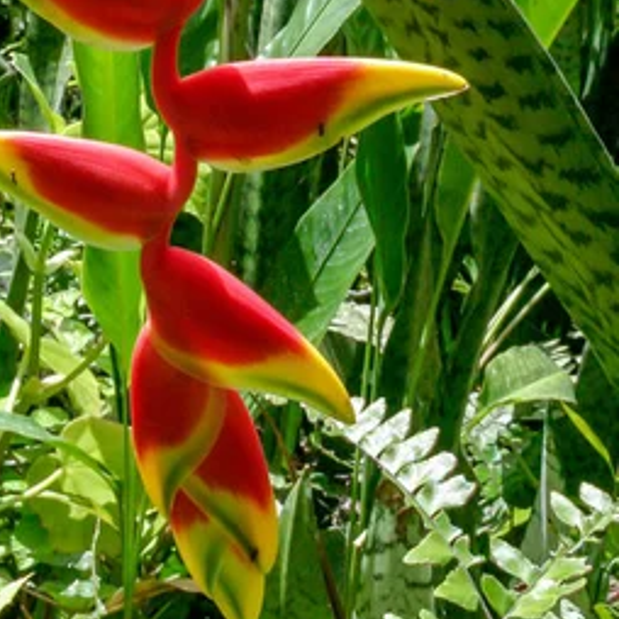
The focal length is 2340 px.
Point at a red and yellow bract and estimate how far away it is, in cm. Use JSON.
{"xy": [291, 106], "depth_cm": 89.2}
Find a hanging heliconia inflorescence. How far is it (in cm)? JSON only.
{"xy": [210, 101], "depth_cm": 89.5}
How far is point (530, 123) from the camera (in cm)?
125.1
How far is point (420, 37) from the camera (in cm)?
127.3
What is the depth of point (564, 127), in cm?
124.8
